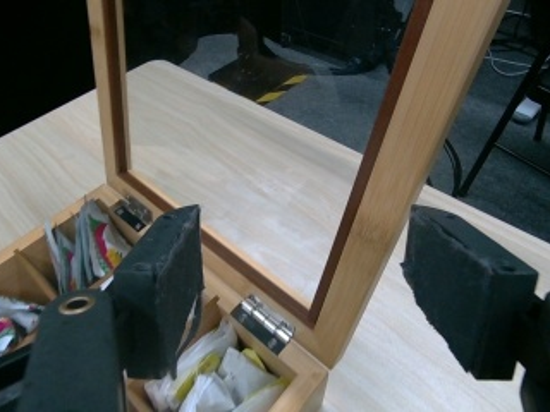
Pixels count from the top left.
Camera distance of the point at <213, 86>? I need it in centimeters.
roughly 20.6 cm

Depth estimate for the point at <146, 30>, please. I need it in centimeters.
roughly 22.1 cm

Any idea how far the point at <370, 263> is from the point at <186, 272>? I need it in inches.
roughly 3.9 in

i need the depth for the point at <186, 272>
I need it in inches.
roughly 3.4 in

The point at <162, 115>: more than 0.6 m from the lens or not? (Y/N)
N

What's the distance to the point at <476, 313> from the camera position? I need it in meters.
roughly 0.072 m

